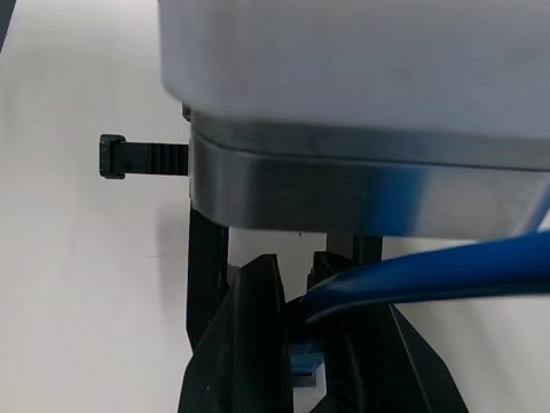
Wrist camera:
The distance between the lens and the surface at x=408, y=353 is 2.7 inches.
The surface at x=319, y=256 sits 3.7 inches from the camera.
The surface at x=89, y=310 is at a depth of 5.8 inches.
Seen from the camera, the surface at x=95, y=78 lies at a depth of 8.3 inches.
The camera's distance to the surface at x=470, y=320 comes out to 6.2 inches.
